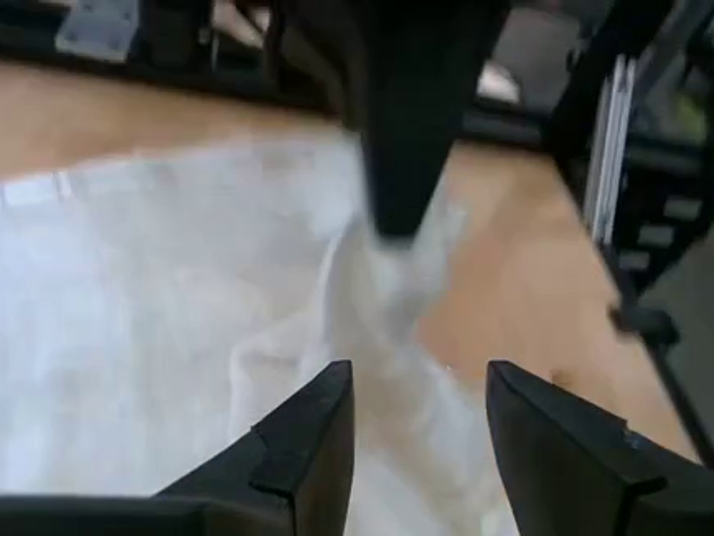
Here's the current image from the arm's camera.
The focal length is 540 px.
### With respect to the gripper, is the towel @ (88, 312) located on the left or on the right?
left

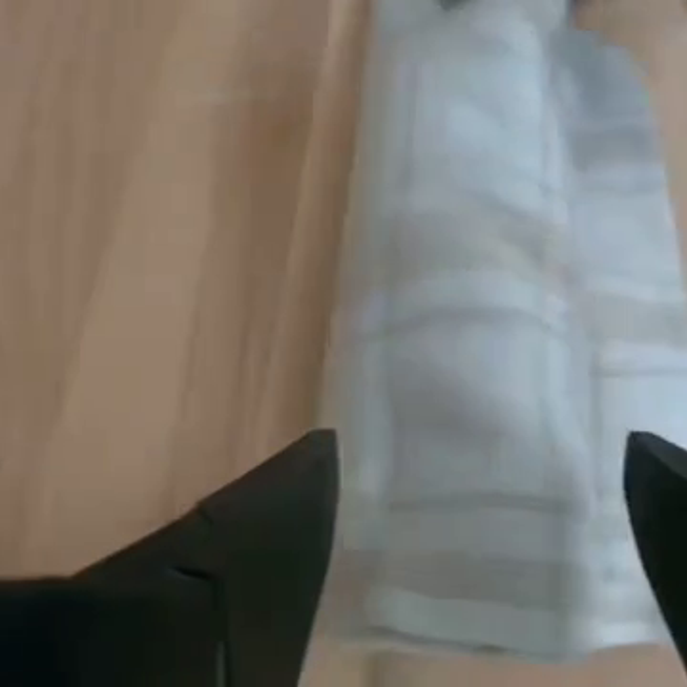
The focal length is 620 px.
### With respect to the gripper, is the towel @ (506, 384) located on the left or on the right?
right

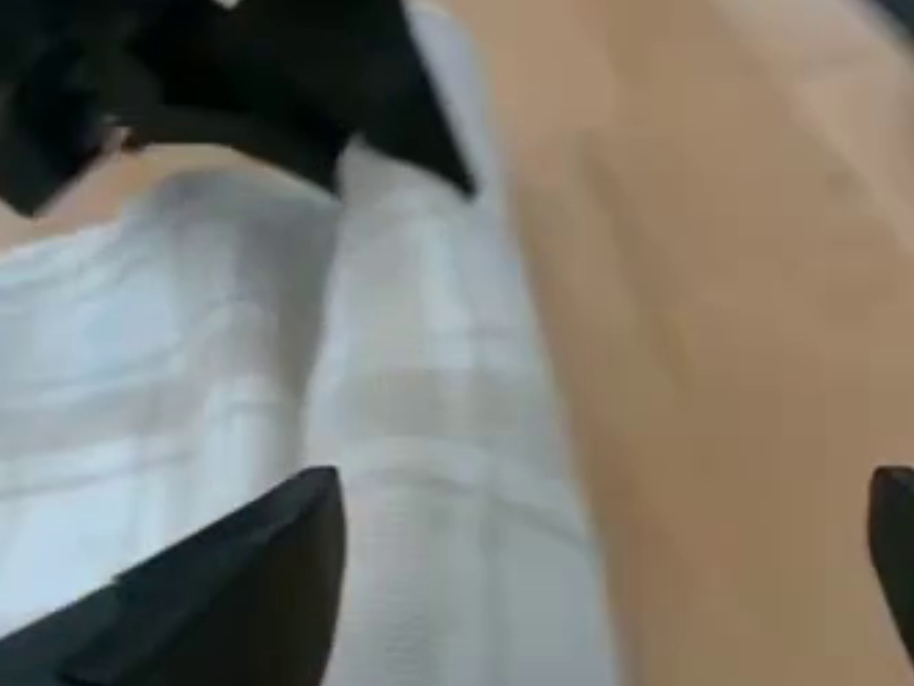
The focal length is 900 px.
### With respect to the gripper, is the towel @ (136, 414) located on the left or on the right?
left

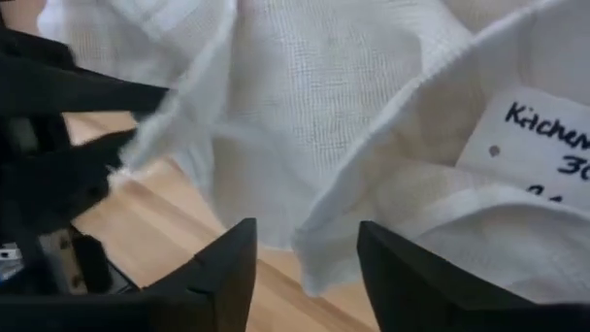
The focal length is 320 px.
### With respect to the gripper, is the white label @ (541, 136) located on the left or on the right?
right

